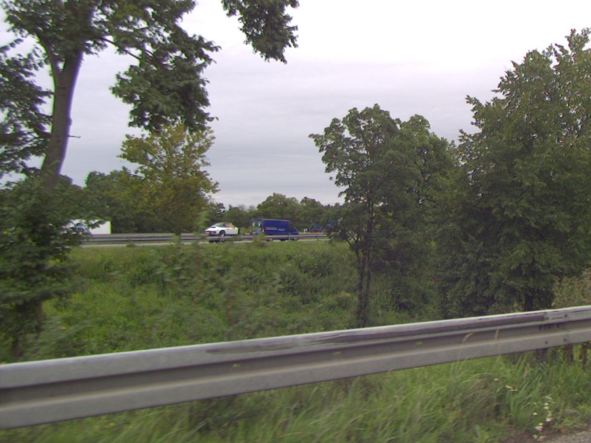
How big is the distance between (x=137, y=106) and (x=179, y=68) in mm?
919

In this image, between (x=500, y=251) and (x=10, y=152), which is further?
(x=500, y=251)

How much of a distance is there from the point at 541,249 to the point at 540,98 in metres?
5.62

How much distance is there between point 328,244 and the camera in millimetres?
52211

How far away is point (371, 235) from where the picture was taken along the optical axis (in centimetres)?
3360

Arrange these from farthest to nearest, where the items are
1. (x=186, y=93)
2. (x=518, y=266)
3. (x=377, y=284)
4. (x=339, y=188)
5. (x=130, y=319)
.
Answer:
(x=377, y=284) → (x=339, y=188) → (x=130, y=319) → (x=518, y=266) → (x=186, y=93)

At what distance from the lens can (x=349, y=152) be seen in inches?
1328

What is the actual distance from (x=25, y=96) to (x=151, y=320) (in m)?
24.8

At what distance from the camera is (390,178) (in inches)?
1292

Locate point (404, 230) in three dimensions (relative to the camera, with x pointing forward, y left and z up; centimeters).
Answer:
(3657, -748, -58)

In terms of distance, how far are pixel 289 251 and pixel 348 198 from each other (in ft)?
51.9

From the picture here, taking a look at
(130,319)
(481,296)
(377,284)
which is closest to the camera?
(481,296)

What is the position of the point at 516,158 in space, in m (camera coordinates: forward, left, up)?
(18.08, -7.75, 2.10)

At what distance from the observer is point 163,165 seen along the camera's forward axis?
129 ft

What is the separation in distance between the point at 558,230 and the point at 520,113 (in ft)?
14.7

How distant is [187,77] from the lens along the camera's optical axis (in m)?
8.77

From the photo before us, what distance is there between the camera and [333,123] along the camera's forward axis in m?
35.4

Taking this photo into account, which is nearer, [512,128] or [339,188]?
[512,128]

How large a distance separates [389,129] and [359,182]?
15.6 feet

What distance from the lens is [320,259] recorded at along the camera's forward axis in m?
46.2

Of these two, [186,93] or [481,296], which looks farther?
[481,296]

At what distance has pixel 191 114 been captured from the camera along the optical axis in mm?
9847

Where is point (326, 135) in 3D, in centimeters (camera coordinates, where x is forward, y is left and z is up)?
(3362, -197, 512)
